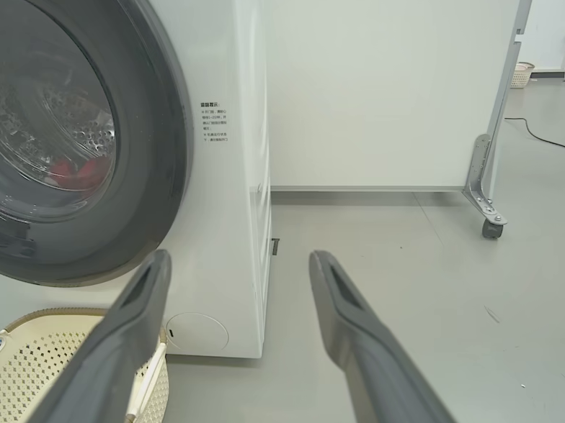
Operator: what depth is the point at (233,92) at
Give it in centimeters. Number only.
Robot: 40.6
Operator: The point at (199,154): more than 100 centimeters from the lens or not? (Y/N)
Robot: N
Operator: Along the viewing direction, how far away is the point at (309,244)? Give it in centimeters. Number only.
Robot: 96.9
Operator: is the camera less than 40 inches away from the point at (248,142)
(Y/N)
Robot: Y
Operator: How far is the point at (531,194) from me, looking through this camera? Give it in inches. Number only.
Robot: 47.5
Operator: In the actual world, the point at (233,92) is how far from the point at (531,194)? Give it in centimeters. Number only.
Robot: 114.8
